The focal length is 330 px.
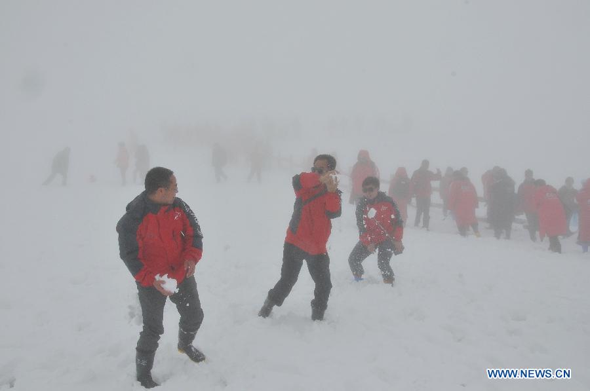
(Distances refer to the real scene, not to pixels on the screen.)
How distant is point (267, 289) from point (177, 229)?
2.81 metres

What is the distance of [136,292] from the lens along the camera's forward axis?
212 inches

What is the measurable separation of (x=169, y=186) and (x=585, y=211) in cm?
1131

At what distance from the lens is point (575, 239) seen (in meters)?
11.7

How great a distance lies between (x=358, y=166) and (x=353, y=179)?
50 cm

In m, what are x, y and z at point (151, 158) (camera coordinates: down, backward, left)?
(-3.26, -29.27, 12.80)

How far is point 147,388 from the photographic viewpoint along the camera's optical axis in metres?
3.11

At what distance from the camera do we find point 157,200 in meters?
3.01

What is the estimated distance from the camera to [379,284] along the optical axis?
5.60m

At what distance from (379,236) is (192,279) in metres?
3.31

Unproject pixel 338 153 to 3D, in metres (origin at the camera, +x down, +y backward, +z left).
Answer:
(-5.53, -43.34, -5.74)

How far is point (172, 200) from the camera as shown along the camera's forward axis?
3.08 metres

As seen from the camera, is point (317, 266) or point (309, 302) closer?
point (317, 266)

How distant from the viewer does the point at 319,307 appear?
422cm

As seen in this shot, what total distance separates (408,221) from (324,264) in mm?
11186

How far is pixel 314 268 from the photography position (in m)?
4.05

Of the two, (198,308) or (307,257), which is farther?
(307,257)

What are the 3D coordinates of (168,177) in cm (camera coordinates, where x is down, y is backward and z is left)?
(-17, -304, 117)

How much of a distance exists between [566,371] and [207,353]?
3829 millimetres

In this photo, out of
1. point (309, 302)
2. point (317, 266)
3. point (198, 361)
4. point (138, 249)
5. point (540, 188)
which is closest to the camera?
point (138, 249)

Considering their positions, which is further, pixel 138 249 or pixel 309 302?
pixel 309 302

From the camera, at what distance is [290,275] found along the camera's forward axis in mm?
4051

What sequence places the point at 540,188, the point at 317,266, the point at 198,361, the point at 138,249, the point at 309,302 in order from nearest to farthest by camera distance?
the point at 138,249 → the point at 198,361 → the point at 317,266 → the point at 309,302 → the point at 540,188
